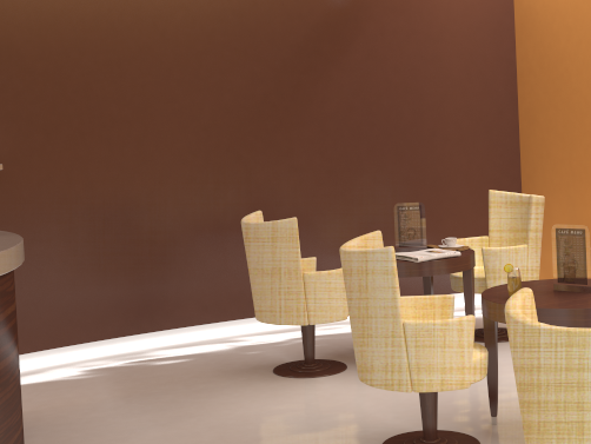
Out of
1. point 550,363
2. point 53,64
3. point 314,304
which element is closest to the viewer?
point 550,363

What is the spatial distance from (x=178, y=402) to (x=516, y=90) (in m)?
4.21

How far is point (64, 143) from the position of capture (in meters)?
7.35

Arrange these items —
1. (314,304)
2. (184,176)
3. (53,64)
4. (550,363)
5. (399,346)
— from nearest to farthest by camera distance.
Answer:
(550,363)
(399,346)
(314,304)
(53,64)
(184,176)

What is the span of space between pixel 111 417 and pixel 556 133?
166 inches

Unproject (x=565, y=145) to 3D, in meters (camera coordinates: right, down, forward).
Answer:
(2.11, -0.60, 8.05)

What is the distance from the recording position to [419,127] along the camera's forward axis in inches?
335

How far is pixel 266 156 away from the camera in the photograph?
8.10 metres

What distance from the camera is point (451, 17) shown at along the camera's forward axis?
8.53 meters

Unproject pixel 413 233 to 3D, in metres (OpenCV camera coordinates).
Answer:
(0.80, 0.08, 7.01)

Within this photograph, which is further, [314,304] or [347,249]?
[314,304]

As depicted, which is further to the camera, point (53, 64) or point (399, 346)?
point (53, 64)

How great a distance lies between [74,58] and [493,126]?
11.5ft

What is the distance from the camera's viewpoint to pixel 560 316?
4.77 m

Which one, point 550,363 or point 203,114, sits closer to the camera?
point 550,363

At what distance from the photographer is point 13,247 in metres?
4.65

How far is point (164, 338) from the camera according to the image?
7.94m

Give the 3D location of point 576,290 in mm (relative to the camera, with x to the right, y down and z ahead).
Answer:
(1395, 339, 5163)

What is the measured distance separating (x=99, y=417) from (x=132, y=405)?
0.26 m

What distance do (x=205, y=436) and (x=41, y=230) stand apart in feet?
8.11

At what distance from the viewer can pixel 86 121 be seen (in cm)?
743

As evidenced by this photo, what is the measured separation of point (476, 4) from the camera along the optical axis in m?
8.58

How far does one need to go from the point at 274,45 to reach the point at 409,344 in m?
3.94
